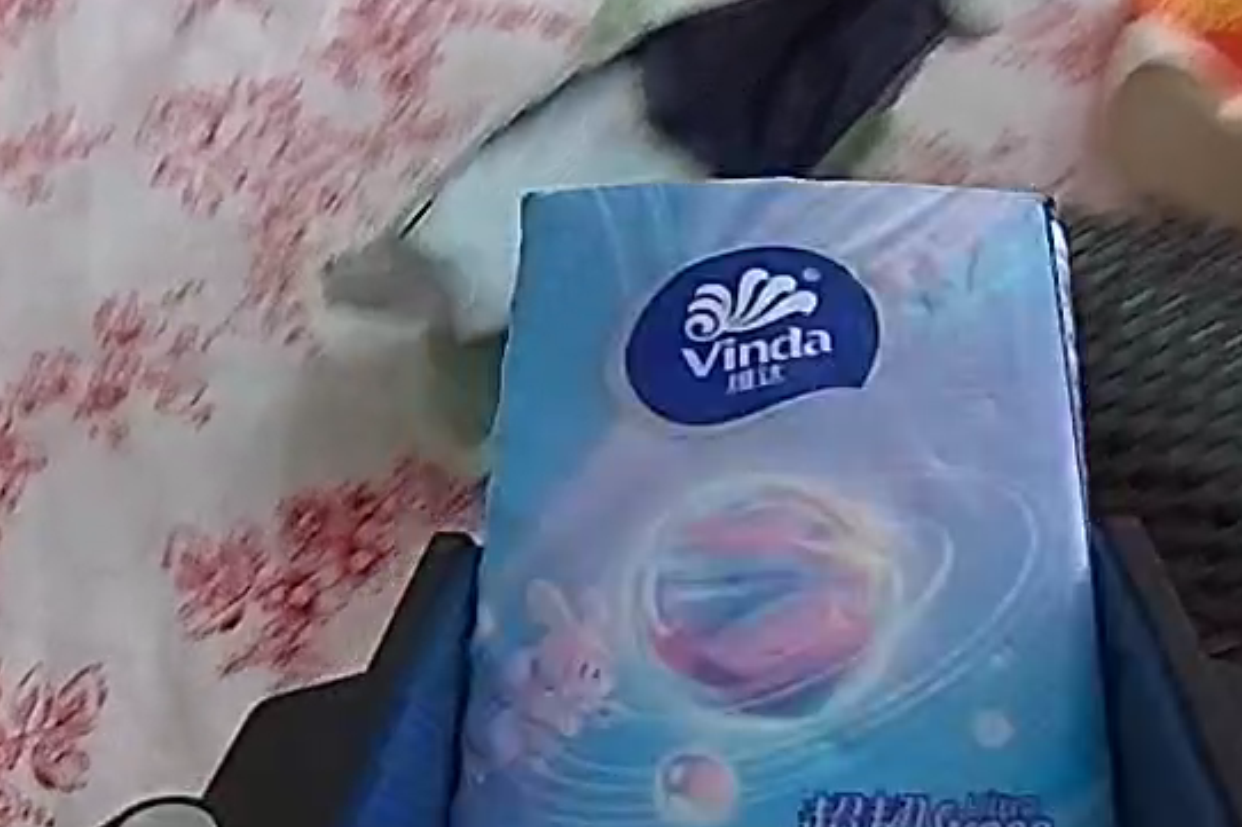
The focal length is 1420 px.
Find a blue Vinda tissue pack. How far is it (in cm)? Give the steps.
Location: (791, 665)
Edges: (481, 573), (1094, 613)
Size in the image = sqrt((1094 - 481)^2 + (613 - 573)^2) = 614 px
Real size ≈ 4.8 cm
Distance from the camera = focal length * real size / size in the image = 1420 * 4.8 / 614 = 11.1 cm
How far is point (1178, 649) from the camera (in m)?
0.096
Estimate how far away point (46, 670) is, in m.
0.183
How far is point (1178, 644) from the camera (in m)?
0.096
